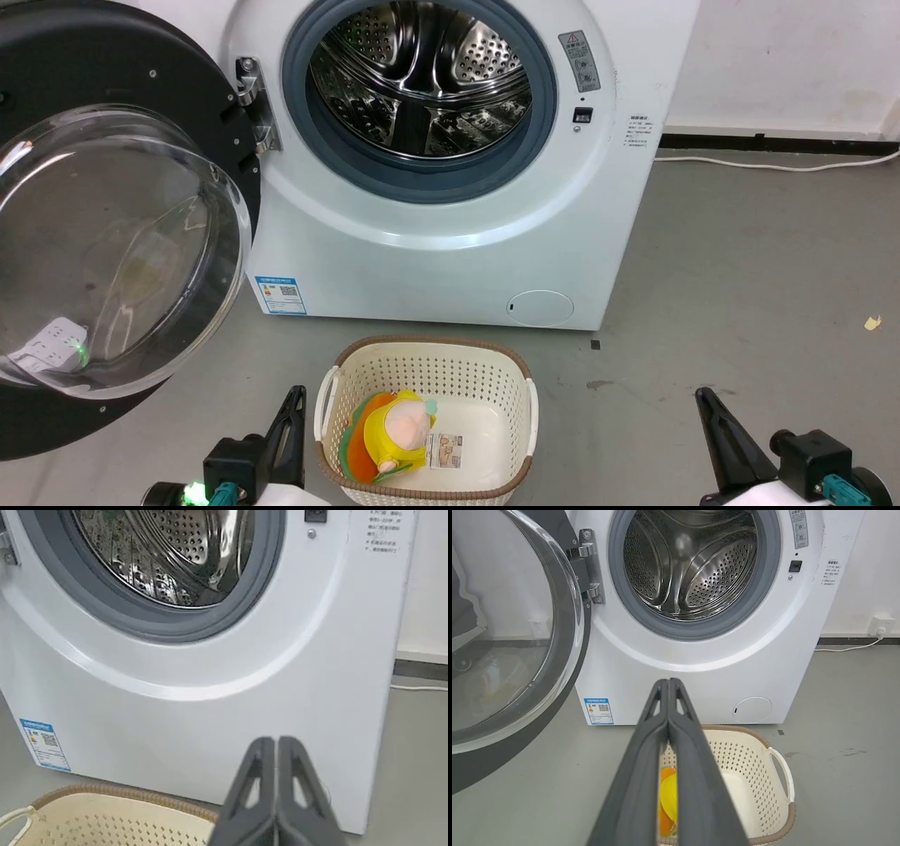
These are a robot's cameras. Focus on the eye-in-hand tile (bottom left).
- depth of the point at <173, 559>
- 886 mm or so.
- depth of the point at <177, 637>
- 593 mm or so.
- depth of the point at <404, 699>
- 985 mm or so.
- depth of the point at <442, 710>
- 935 mm or so.
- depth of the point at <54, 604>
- 642 mm or so.
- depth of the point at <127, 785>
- 800 mm or so.
